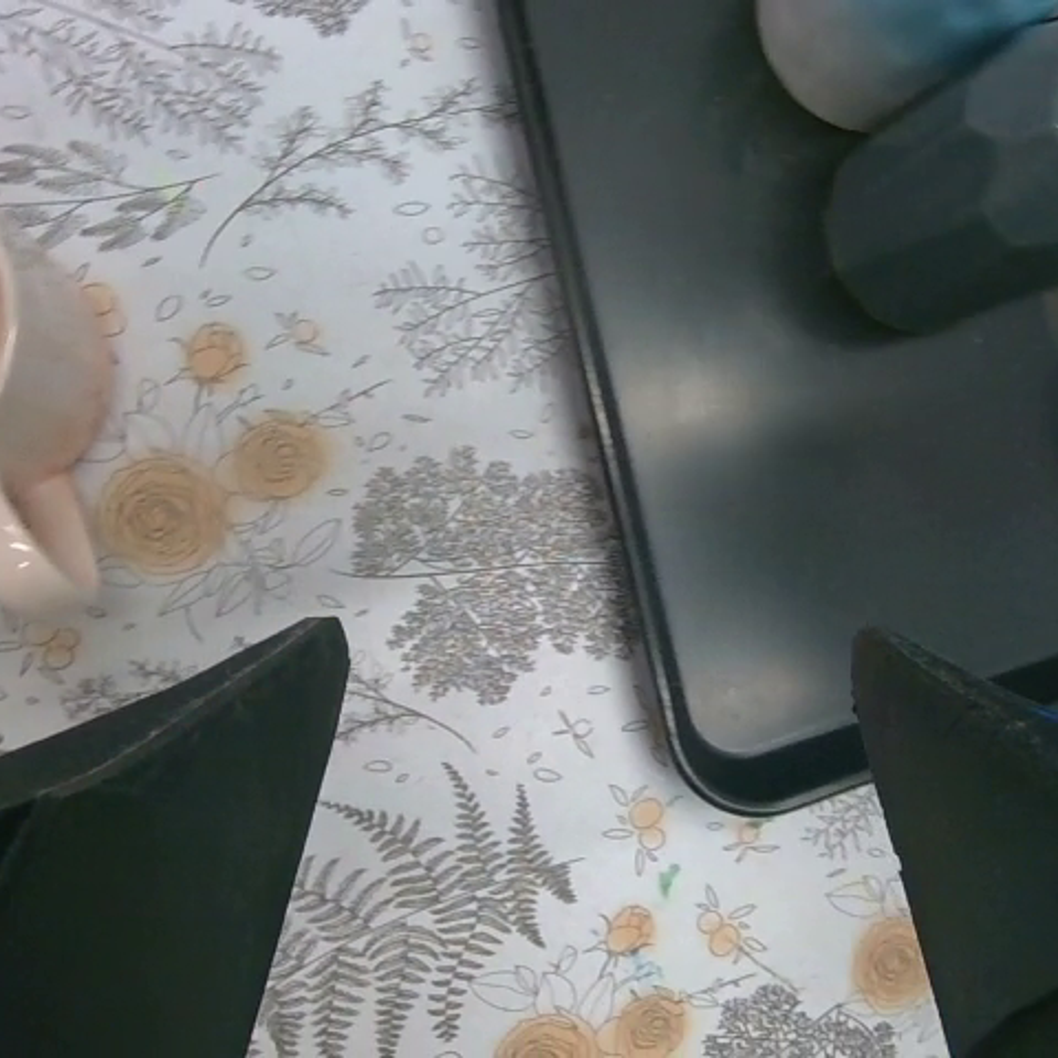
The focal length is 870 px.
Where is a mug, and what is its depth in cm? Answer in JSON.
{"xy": [12, 351], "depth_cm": 19.1}
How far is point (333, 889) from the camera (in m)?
0.294
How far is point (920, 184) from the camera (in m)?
0.281
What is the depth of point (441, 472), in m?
0.301
